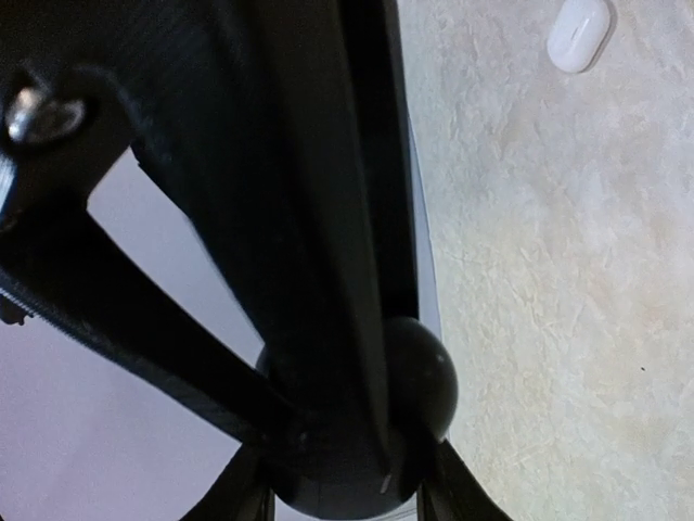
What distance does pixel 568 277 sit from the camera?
0.921 feet

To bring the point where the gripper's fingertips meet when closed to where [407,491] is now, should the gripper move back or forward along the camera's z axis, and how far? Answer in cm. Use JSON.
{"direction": "back", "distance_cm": 2.2}

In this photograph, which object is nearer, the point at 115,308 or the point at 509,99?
the point at 115,308

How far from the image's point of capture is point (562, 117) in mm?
252

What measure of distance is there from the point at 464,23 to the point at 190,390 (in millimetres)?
428

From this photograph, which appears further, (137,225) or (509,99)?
(137,225)

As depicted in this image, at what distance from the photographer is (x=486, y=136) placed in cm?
35.9

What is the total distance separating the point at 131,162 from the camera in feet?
1.498

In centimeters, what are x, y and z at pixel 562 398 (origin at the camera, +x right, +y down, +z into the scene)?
(21.3, 14.0, 29.9)

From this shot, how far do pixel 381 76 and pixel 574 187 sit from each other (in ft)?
0.887

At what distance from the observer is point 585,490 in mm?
260

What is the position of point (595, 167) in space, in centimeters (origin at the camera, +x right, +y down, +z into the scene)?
(19.2, -6.7, 23.1)

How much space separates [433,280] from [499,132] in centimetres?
27.3

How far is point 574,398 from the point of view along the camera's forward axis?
28.2 centimetres

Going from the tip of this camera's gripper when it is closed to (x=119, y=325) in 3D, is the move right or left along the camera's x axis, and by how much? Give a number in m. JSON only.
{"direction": "left", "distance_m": 0.029}

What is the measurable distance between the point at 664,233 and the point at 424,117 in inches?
14.18

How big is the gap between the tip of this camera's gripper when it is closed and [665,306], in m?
0.240

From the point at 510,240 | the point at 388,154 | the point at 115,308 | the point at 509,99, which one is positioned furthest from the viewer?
the point at 510,240

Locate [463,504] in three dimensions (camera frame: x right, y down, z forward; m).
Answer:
(0.024, 0.050, 0.059)

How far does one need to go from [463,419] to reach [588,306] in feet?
1.070

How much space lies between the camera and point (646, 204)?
0.192 meters

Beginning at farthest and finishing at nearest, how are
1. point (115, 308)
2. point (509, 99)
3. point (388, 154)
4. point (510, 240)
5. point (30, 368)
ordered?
point (30, 368), point (510, 240), point (509, 99), point (388, 154), point (115, 308)

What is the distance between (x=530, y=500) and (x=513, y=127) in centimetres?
43.2

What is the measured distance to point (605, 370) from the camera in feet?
0.801

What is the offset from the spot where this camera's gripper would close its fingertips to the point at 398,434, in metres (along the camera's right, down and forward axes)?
(0.010, -0.020, -0.031)

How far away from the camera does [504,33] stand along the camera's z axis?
0.286 m

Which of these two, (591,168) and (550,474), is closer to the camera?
(591,168)
